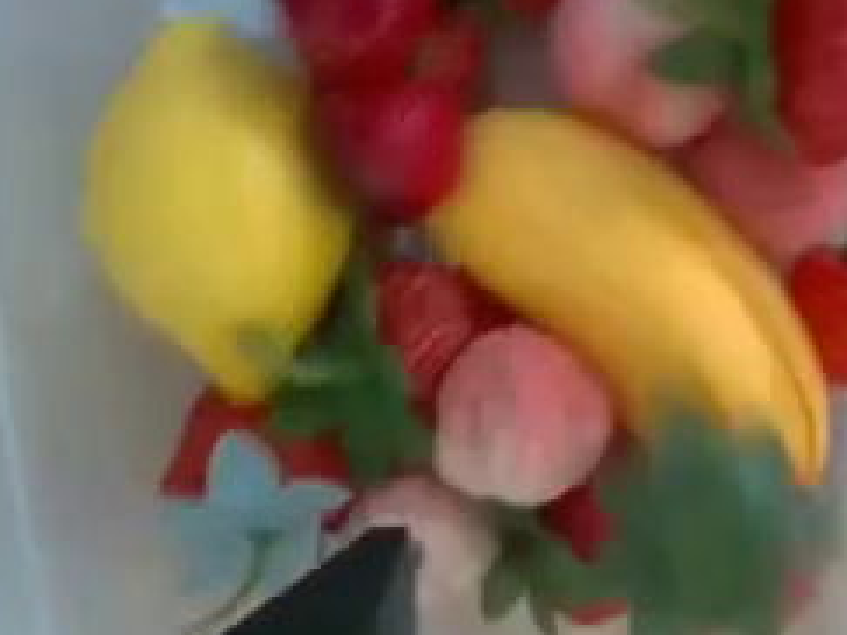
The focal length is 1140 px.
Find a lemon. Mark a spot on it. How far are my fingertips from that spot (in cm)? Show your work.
Where the fingertips would meet: at (675, 580), depth: about 10.9 cm
Lemon: at (200, 200), depth: about 17.5 cm
Ahead = object depth - fingertip depth = 17.5 - 10.9 = 6.6 cm
Right of the fingertips: about -6.6 cm
Down from the fingertips: about -4.7 cm
Total distance = sqrt(ahead^2 + right^2 + down^2) = sqrt(6.6^2 + (-6.6)^2 + (-4.7)^2) = 10.5 cm
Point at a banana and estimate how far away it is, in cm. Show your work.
Location: (625, 284)
Edges: (467, 130), (826, 456)
Size in pixels = sqrt((826 - 467)^2 + (456 - 130)^2) = 485 px
Real size: about 7.8 cm
Distance = focal length * real size / size in pixels = 1140 * 7.8 / 485 = 18.3 cm
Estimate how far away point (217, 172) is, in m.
0.175
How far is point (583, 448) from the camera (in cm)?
17.5
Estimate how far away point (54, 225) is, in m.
0.216
